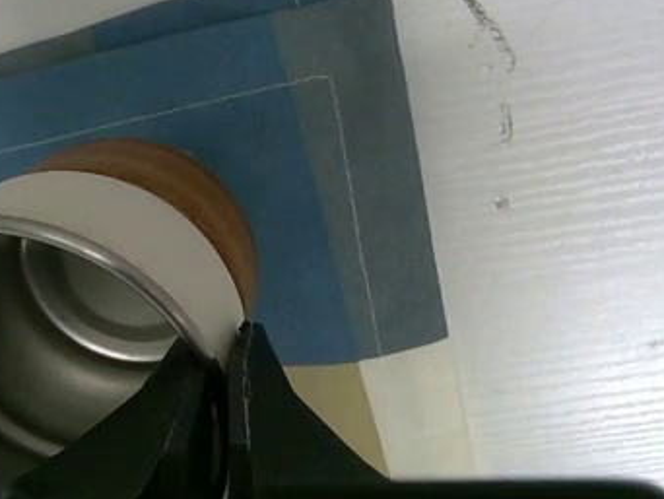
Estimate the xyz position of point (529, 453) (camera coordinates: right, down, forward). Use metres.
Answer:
(0.060, 0.063, 0.243)

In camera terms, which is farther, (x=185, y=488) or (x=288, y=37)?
(x=288, y=37)

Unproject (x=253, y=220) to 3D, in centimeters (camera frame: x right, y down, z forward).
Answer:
(-2.4, -0.9, 23.2)

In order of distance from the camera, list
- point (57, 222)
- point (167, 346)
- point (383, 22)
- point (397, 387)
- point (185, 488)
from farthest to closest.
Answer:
point (397, 387), point (383, 22), point (167, 346), point (57, 222), point (185, 488)

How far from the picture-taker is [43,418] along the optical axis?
0.562 feet

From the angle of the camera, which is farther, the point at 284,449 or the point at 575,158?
the point at 575,158

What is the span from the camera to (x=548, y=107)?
0.706ft

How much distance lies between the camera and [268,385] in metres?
0.107

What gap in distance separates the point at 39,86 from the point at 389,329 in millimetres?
131

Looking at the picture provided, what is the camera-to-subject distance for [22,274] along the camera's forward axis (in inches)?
7.01

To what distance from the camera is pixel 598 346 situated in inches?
9.12

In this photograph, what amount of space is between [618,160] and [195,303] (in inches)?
5.42

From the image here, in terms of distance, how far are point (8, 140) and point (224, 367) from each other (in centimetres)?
15.2

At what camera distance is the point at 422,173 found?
224mm

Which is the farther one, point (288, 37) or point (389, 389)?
point (389, 389)

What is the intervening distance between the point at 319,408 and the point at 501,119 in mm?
104

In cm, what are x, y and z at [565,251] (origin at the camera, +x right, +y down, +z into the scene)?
(6.6, 0.1, 22.5)

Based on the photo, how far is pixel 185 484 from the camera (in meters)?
0.074

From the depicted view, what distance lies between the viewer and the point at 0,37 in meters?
0.228

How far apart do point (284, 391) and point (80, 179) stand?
0.069m

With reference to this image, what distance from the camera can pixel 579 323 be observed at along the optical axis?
0.756ft

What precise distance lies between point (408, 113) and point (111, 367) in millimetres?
106

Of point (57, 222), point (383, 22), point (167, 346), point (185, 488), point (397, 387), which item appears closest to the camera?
point (185, 488)
